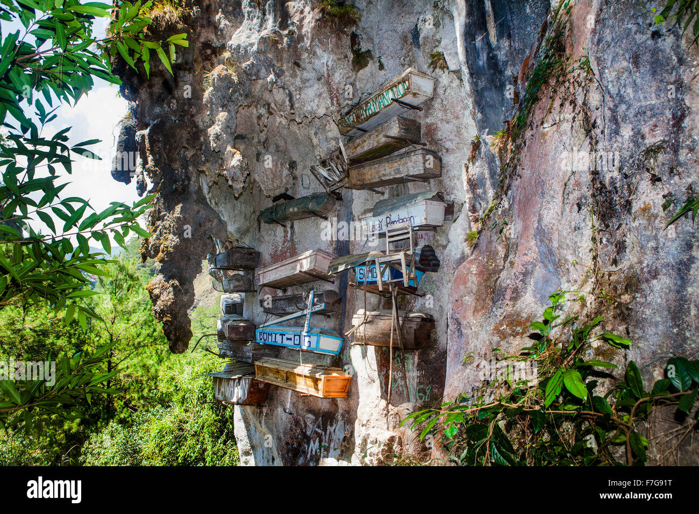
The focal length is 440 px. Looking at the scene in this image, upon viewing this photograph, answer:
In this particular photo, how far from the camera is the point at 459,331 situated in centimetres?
609

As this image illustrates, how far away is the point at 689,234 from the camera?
3393 mm

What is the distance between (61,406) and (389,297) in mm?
5575

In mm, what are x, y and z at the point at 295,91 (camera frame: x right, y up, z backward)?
(-1097, 3401, -9078)

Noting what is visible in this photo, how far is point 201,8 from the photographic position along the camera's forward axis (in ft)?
34.2

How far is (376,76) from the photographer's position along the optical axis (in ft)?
28.2

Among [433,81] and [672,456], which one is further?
[433,81]

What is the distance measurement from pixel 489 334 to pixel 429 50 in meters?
5.30

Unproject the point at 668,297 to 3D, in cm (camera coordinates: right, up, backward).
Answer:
(246, -31, -341)

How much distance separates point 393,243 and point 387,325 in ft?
4.92

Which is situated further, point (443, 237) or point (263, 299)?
point (263, 299)

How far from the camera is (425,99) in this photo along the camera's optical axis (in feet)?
24.7

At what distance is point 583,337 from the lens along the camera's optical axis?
3342 millimetres

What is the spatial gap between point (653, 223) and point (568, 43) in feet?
7.65

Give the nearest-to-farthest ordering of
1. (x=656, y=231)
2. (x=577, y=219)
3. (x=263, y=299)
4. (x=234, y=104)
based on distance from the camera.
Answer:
(x=656, y=231) < (x=577, y=219) < (x=234, y=104) < (x=263, y=299)

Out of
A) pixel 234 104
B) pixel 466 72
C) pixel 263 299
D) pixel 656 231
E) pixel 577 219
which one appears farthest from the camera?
pixel 263 299

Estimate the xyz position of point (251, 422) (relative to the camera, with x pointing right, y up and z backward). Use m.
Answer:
(-2.63, -4.47, -11.94)

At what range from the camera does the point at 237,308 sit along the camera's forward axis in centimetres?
1193

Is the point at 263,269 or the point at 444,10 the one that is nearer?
the point at 444,10

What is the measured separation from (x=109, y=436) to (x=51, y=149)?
15317 mm

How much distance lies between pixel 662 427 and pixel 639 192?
6.40 ft

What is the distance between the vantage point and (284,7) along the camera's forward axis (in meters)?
9.05

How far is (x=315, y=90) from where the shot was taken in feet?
29.1
